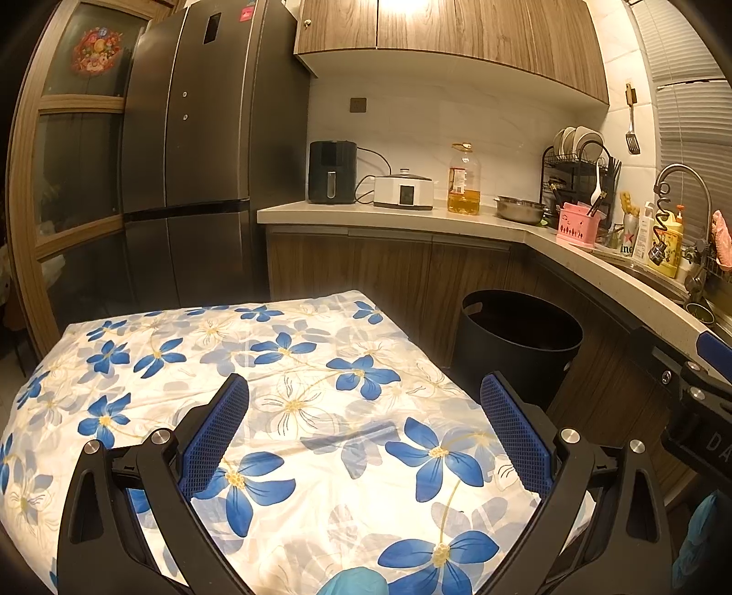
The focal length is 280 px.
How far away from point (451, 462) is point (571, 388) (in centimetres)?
52.6

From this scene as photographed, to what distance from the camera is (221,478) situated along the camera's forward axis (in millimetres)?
205

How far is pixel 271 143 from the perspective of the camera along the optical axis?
3.169 feet

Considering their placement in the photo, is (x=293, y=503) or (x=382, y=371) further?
(x=382, y=371)

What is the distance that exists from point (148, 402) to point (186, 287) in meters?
0.862

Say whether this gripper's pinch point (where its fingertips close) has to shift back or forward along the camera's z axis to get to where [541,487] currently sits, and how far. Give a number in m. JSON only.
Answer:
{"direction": "back", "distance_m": 0.075}

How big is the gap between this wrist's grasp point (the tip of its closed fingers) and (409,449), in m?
0.190

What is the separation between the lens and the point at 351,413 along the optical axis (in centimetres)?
30.9

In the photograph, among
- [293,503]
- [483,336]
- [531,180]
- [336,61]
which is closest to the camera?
[293,503]

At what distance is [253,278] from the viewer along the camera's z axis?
992mm

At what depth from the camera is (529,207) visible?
111.5 cm

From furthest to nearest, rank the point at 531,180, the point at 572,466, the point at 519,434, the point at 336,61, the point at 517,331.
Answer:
the point at 531,180 > the point at 336,61 > the point at 517,331 > the point at 519,434 > the point at 572,466

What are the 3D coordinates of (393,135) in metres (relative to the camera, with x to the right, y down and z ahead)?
(0.152, -0.855, 1.291)

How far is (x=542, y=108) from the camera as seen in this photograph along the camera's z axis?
1.086 m

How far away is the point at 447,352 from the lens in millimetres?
1111

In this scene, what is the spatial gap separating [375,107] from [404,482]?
156.0 centimetres

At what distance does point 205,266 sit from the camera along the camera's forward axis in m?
0.938

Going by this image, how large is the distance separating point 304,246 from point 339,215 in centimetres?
17.8

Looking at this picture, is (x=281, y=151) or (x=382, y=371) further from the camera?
(x=281, y=151)

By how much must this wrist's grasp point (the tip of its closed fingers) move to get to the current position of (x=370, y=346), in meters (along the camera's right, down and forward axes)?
(0.011, 0.043, 0.335)

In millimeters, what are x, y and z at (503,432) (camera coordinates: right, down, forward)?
(51, 48, 86)

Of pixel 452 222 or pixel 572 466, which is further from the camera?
pixel 452 222

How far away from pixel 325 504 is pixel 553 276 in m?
0.825

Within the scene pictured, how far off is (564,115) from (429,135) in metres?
0.882

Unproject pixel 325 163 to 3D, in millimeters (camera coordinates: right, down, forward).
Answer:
(-175, -613, 1161)

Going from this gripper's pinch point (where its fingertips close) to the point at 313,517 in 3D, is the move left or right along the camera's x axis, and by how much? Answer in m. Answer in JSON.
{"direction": "left", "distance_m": 0.044}

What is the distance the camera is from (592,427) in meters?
0.421
